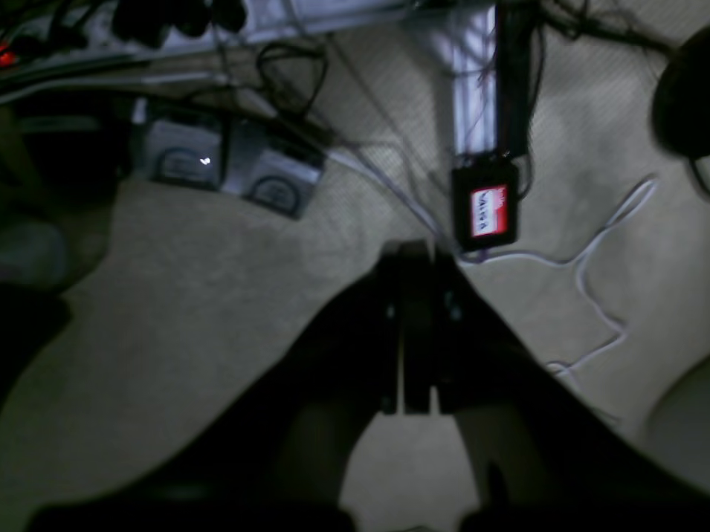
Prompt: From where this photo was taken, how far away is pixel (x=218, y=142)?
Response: 54.1 cm.

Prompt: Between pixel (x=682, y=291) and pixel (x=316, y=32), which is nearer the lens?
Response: Pixel (x=316, y=32).

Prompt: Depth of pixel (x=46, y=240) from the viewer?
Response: 58.2 cm.

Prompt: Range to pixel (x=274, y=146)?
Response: 55.4 cm.

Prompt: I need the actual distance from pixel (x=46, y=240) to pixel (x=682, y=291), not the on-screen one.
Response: 112.4 cm.

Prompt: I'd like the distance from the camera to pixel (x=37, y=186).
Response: 56.0 cm.

